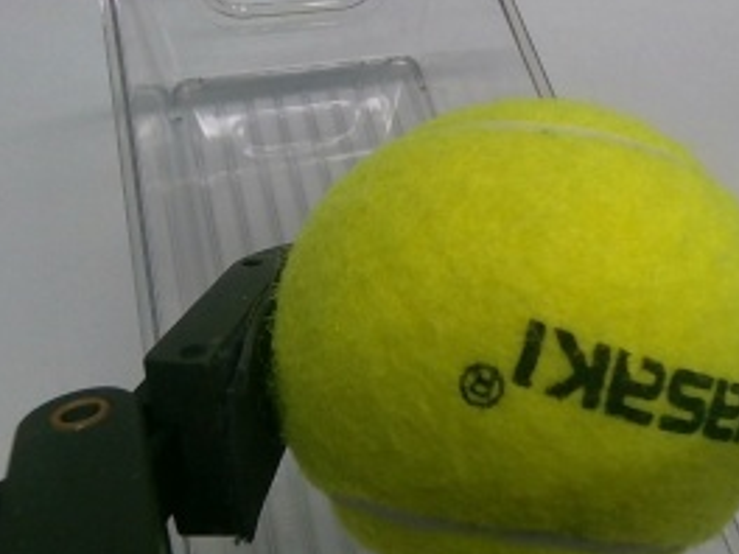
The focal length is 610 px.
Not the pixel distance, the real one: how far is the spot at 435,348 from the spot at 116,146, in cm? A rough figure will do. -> 21 cm
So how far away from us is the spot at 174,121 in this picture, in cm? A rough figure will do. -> 23 cm
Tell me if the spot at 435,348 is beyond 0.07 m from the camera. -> nope
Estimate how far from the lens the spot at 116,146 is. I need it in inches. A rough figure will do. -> 9 in
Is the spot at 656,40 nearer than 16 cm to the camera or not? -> nope
